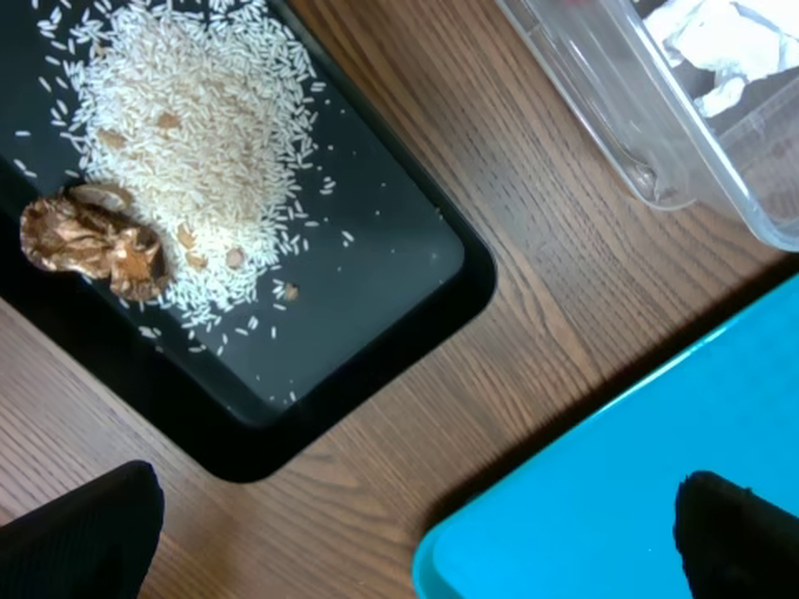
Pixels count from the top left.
| the black tray located at [395, 290] left/right from fingers | left by 1.5 cm |
| the white napkin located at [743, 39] left/right from fingers | right by 13.6 cm |
| the large teal tray located at [798, 406] left/right from fingers | right by 23.4 cm |
| Up or down in image to aim the fingers at the white napkin | up |
| depth at the large teal tray located at [798, 406] | 33.4 cm |
| distance camera to the white napkin | 22.7 cm |
| the black tray located at [395, 290] forward offset from fingertips along the gripper's pointing direction | 19.7 cm |
